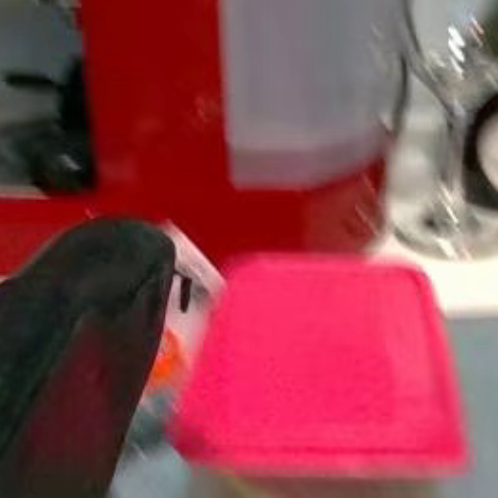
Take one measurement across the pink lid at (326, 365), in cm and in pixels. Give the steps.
Real size: about 5.9 cm
Edges: (194, 363), (452, 368)
Size in the image = sqrt((452 - 194)^2 + (368 - 363)^2) = 258 px
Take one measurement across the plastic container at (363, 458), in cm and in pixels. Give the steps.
Real size: about 5.4 cm
Edges: (187, 458), (466, 458)
Size in the image = 466 - 187 = 279 px
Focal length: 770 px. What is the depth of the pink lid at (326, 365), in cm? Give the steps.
Distance = focal length * real size / size in the image = 770 * 5.9 / 258 = 17.6 cm
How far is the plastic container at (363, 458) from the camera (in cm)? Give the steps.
Distance = focal length * real size / size in the image = 770 * 5.4 / 279 = 14.9 cm
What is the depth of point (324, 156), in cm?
36.6
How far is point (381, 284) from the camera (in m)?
0.210
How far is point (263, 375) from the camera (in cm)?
17.0
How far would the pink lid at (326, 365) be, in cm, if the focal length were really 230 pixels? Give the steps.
Distance = focal length * real size / size in the image = 230 * 5.9 / 258 = 5.3 cm
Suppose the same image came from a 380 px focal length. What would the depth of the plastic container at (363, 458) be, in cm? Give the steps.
Distance = focal length * real size / size in the image = 380 * 5.4 / 279 = 7.4 cm
